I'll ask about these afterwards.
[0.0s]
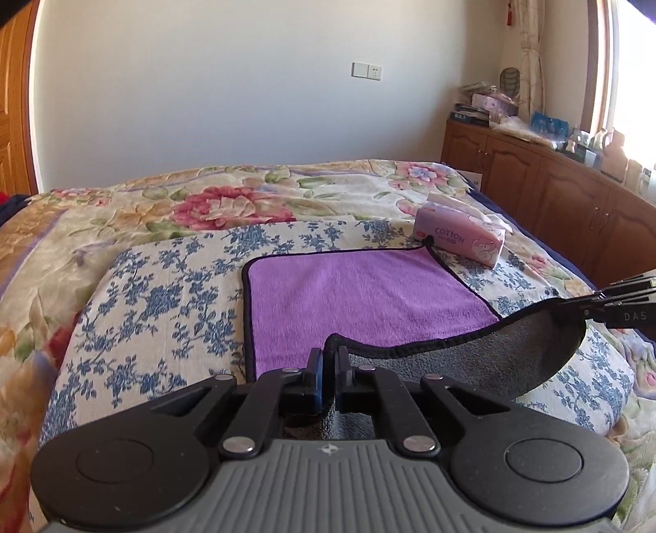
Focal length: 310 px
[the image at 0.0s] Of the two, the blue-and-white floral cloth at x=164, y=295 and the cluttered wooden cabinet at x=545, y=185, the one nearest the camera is the blue-and-white floral cloth.
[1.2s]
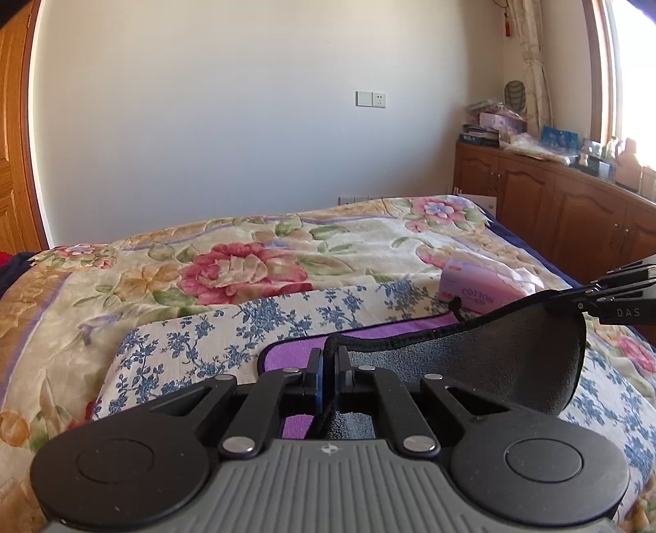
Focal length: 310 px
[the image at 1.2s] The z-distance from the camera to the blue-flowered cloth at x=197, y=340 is thirty-nine centimetres.
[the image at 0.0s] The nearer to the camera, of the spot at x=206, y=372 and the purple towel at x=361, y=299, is the spot at x=206, y=372.
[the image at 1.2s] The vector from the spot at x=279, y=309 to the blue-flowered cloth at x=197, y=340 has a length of thirteen centimetres.
